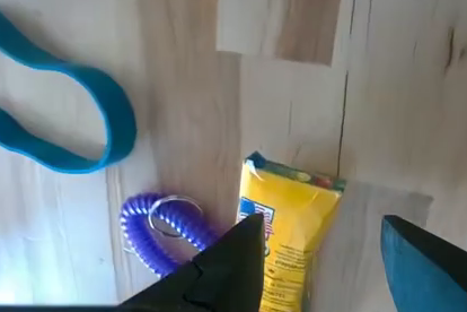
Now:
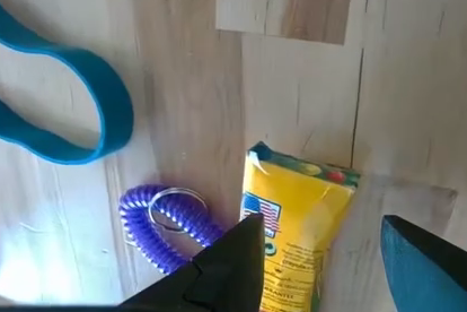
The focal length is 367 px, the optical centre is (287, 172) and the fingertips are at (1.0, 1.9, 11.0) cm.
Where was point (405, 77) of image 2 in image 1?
[385, 95]
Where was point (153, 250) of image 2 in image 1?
[151, 256]
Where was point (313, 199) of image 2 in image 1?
[304, 204]
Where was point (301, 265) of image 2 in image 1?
[293, 265]
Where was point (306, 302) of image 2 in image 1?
[296, 301]
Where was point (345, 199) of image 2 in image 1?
[333, 203]
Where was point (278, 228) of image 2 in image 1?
[271, 230]
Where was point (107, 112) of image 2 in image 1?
[113, 125]
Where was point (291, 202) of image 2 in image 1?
[284, 206]
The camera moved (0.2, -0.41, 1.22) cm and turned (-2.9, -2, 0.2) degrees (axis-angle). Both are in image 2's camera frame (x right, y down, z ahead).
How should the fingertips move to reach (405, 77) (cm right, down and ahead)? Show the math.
Same point in image 1: (385, 95)
Lens distortion: small
Corrected for the turn = (385, 95) rotated by (2.9, 2, -0.2) degrees = (400, 74)
Shift in x = 400 - 405 = -5 px, too small to triangulate
Estimated depth ≈ 10.9 cm
Right of the camera = (x - centre x) × depth / focal length = (405 - 287) × 10.9 / 367 = 3.5 cm
Down from the camera = (y - centre y) × depth / focal length = (77 - 172) × 10.9 / 367 = -2.8 cm
Offset = (right, down, depth) - fingertips = (3.5, -2.8, 10.9) - (1.0, 1.9, 11.0) = (2.5, -4.7, -0.1) cm
Between the fingers? no
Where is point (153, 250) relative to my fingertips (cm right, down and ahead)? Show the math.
Same point in image 1: (151, 256)
Lens distortion: small, but the point shifts too little to triangulate reliably
Estimated depth ≈ 15.8 cm
Right of the camera = (x - centre x) × depth / focal length = (153 - 287) × 15.8 / 367 = -5.8 cm
Down from the camera = (y - centre y) × depth / focal length = (250 - 172) × 15.8 / 367 = 3.4 cm
Offset = (right, down, depth) - fingertips = (-5.8, 3.4, 15.8) - (1.0, 1.9, 11.0) = (-6.8, 1.5, 4.8) cm
Between the fingers? no
